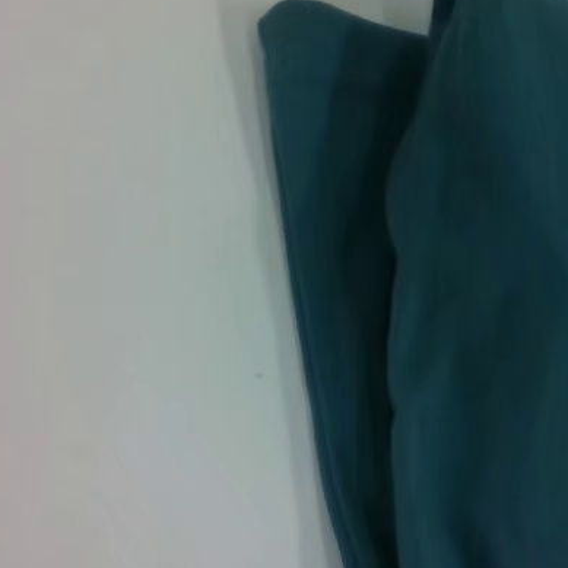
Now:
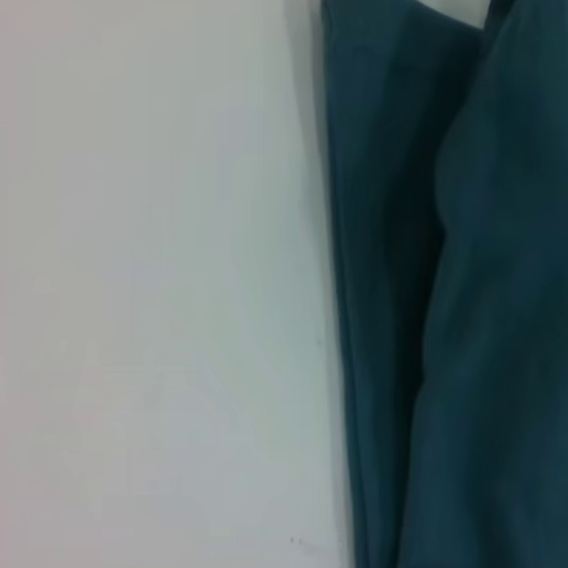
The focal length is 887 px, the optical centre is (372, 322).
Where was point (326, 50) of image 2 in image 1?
[266, 79]
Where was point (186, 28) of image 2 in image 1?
[119, 76]
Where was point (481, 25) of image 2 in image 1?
[426, 32]
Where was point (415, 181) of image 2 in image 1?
[368, 204]
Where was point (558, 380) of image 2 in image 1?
[526, 396]
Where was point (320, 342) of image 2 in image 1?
[285, 380]
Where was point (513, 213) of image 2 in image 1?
[466, 230]
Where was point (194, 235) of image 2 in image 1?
[145, 287]
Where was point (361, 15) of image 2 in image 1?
[299, 39]
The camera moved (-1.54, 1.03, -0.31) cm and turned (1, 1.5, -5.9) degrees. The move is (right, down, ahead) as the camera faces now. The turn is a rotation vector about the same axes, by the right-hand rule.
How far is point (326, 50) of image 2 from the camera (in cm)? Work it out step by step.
Match in image 1: (266, 79)
Lens distortion: small
Corrected for the turn = (266, 79) rotated by (-1, -1.5, 5.9) degrees = (268, 84)
Shift in x = 268 − 326 = -58 px
Pixels from centre = 268 − 372 = -104 px
Depth = (focal length × move right − pixels from centre × move ahead) / shift = (887 × (-1.54) − (-104) × (-0.31)) / (-58) = (-1365.98 − 32.24) / (-58) = -1398.22 / (-58) = 24.1 cm
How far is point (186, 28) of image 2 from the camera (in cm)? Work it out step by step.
Match in image 1: (119, 76)
Lens distortion: small
Corrected for the turn = (119, 76) rotated by (-1, -1.5, 5.9) degrees = (121, 65)
Shift in x = 121 − 186 = -65 px
Pixels from centre = 121 − 372 = -251 px
Depth = (focal length × move right − pixels from centre × move ahead) / shift = (887 × (-1.54) − (-251) × (-0.31)) / (-65) = (-1365.98 − 77.81) / (-65) = -1443.79 / (-65) = 22.2 cm
